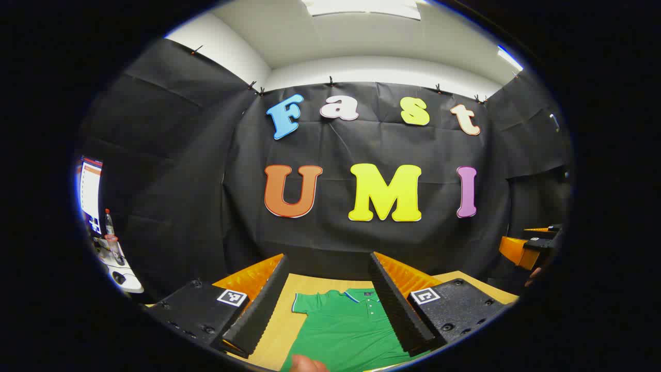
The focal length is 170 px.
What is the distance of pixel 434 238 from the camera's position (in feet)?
2.00

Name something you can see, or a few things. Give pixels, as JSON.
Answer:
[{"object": "white ceiling", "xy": [361, 35]}]

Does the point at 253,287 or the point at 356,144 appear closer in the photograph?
the point at 253,287

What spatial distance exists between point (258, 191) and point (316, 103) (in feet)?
2.38

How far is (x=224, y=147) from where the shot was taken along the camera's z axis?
82.4 cm

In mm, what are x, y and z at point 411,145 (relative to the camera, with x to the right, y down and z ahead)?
(427, -257, 751)

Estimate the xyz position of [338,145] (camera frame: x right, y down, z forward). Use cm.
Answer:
(4.8, -25.6, 82.2)

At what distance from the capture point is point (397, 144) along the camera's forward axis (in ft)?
2.51

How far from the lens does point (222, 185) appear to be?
0.80 meters

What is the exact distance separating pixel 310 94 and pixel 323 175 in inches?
28.27

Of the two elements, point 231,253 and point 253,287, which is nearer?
point 253,287

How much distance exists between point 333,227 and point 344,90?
0.99 m

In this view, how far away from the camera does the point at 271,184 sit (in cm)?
81.5

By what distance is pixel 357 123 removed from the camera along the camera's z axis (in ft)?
2.77

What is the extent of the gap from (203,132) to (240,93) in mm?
520

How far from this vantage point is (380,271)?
111mm

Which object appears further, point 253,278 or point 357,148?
point 357,148

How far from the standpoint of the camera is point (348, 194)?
2.426 ft
